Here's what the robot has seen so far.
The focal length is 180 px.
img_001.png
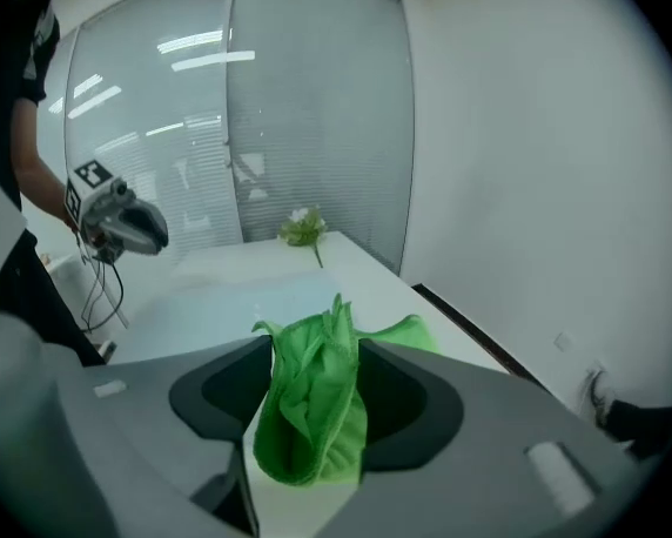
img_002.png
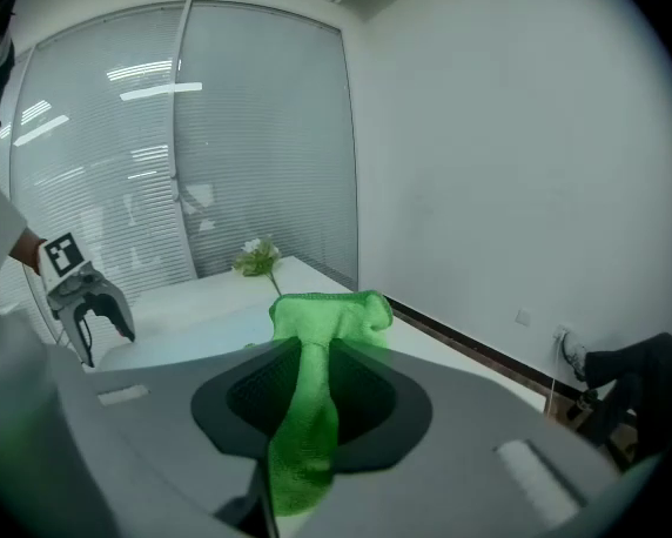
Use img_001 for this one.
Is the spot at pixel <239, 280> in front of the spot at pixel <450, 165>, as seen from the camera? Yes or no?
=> yes
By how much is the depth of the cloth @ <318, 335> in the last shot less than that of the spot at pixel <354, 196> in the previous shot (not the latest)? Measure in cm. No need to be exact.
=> 84cm
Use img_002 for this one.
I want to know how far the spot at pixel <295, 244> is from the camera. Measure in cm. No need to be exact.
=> 101cm
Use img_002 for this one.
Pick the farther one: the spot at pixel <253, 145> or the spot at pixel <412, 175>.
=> the spot at pixel <412, 175>
